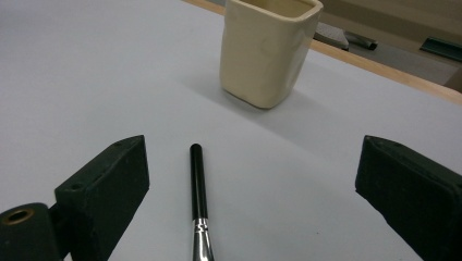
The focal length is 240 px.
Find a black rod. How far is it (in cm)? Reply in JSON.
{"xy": [197, 182], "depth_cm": 19.2}
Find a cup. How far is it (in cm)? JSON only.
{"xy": [270, 25], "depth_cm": 20.6}
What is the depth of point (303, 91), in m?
0.312
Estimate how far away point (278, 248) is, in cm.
16.9
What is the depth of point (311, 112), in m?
0.283
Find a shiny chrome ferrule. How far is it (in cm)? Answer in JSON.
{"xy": [201, 248], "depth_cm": 16.0}
